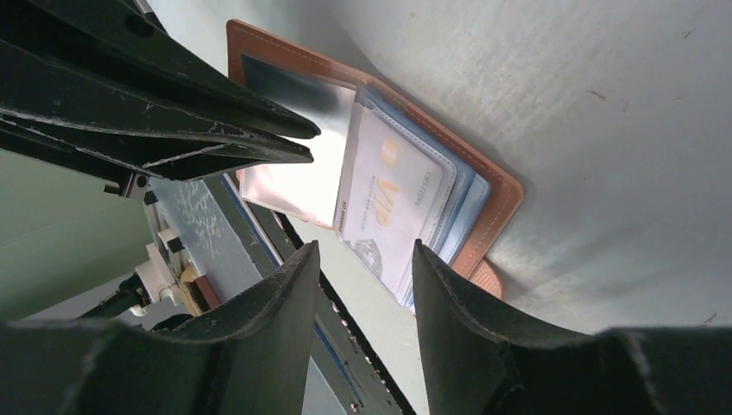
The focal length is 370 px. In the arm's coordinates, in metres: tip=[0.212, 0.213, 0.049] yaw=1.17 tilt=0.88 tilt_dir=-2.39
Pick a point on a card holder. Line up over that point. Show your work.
Card holder: pixel (252, 42)
Where the gripper would land: (408, 224)
Gap right in the image: about -0.095 m
Gap up in the image: about 0.064 m
Image right, in the arm's axes = (cos(yaw), sin(yaw)) = (cos(1.17), sin(1.17)) = (0.390, 0.921)
Image up, in the arm's axes = (-sin(yaw), cos(yaw)) = (-0.921, 0.390)
Move = gap right * image right + gap up * image up = -0.095 * (0.390, 0.921) + 0.064 * (-0.921, 0.390) = (-0.096, -0.063) m
Target = tip + move = (0.212, 0.213) + (-0.096, -0.063) = (0.116, 0.150) m
Distance to move = sqrt((-0.096)^2 + (-0.063)^2) = 0.115 m
Lined up before moving (within 0.02 m)? 0.115 >= 0.02, so no
